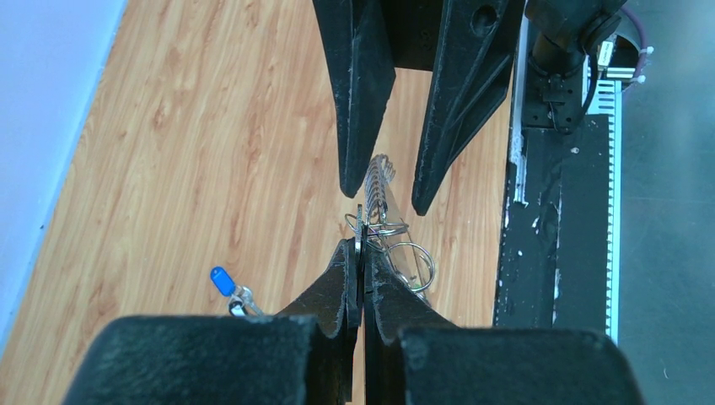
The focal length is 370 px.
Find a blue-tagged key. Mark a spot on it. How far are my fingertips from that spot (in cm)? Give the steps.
Where the fingertips would meet: pixel (360, 248), depth ≈ 14.9 cm
Blue-tagged key: pixel (222, 280), depth ≈ 50.8 cm
Forward = object depth − fingertip depth = 50.8 − 14.9 = 35.9 cm
Right of the fingertips ≈ -19.7 cm
Down from the fingertips ≈ 8.7 cm
Distance = √(forward² + right² + down²) = √(35.9² + (-19.7)² + 8.7²) = 41.9 cm
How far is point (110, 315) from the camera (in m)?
0.535
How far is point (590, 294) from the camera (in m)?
0.417
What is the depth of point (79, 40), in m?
0.639
